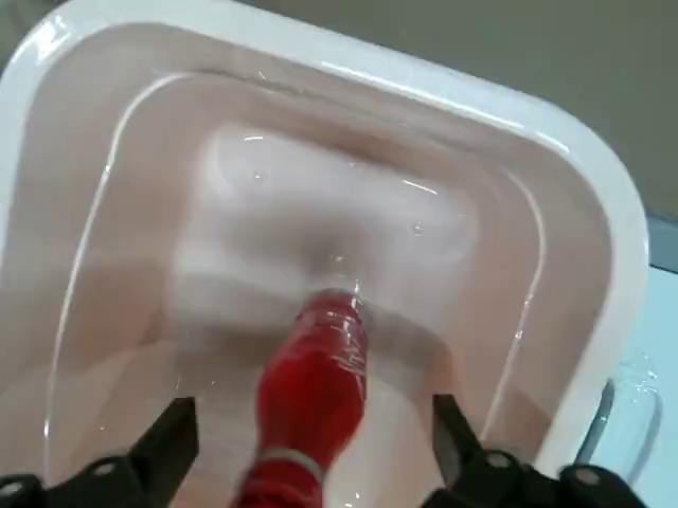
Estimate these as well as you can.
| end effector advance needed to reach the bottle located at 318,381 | 1.7 cm. |
